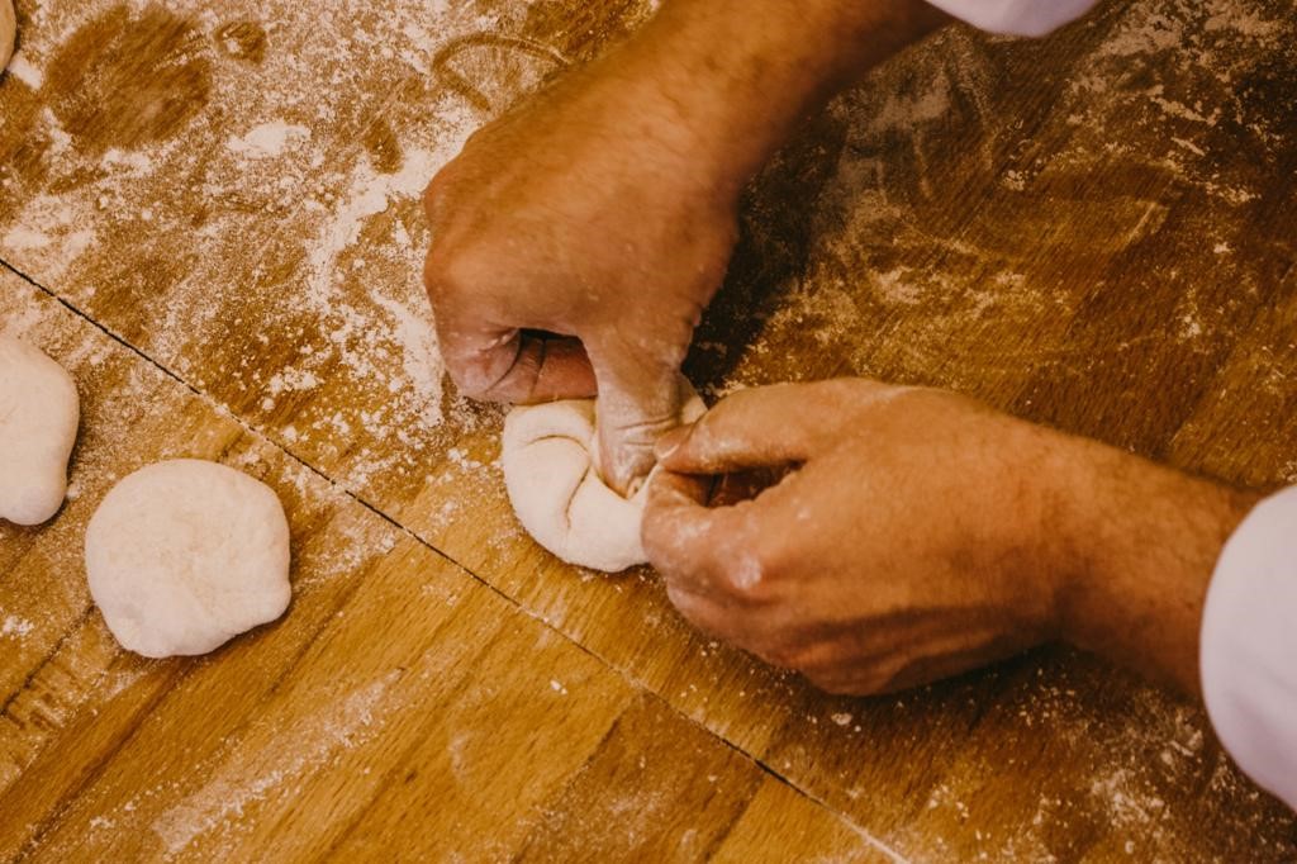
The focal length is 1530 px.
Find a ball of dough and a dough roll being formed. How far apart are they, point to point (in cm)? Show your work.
Ball of dough: at (186, 558), depth ≈ 56.9 cm
Dough roll being formed: at (573, 484), depth ≈ 56.5 cm
Gap in the image plane ≈ 14.6 cm
Depth gap = 56.9 − 56.5 = 0.4 cm
Total distance = √(gap in the image plane² + depth gap²) = √(14.6² + 0.4²) = 14.6 cm
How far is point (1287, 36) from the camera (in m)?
0.644
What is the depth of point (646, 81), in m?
0.542
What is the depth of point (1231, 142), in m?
0.627
